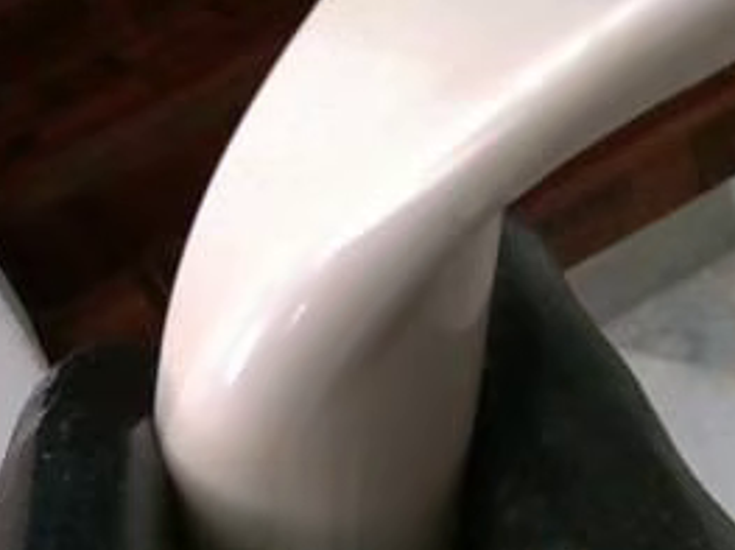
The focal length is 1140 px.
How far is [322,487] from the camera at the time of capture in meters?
0.066

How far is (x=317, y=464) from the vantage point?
0.065m

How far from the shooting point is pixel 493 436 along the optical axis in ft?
0.236

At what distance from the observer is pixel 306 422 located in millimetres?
63

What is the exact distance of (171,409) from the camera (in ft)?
0.228

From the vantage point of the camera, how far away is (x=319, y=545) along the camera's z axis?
69 millimetres

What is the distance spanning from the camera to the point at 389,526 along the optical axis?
0.226 ft

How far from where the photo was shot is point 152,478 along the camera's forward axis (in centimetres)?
7.0

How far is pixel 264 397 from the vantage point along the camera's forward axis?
0.207 ft
